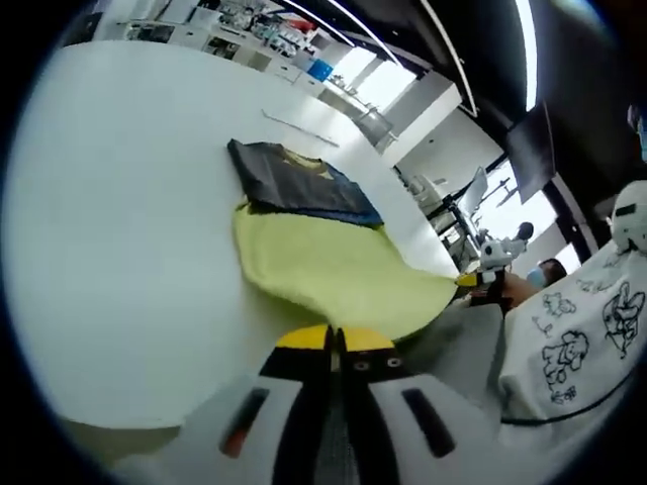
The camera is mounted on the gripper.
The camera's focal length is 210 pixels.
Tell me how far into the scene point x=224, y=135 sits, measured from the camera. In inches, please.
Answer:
around 12.7 in
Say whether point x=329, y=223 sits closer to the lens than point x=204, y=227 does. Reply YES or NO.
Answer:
NO
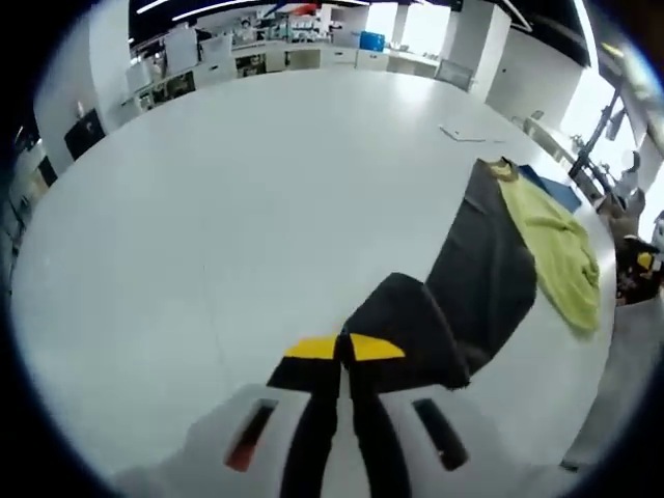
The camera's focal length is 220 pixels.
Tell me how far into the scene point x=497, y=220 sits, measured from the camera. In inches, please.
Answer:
around 9.2 in
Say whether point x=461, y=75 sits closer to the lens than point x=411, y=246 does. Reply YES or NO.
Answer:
NO
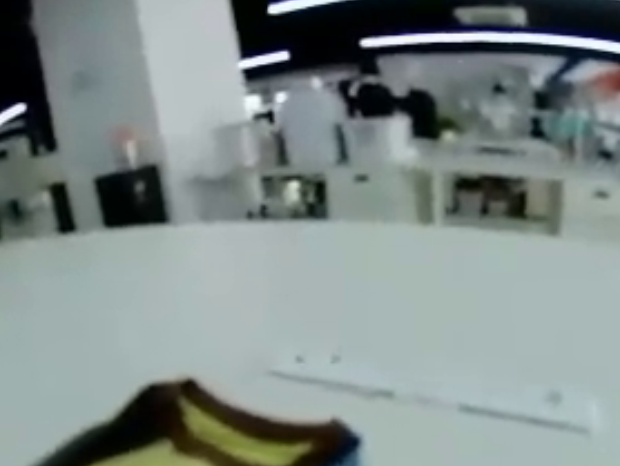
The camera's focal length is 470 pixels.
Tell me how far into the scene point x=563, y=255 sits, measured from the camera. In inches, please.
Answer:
around 28.3 in
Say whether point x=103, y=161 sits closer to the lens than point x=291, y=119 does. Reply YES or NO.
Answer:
NO
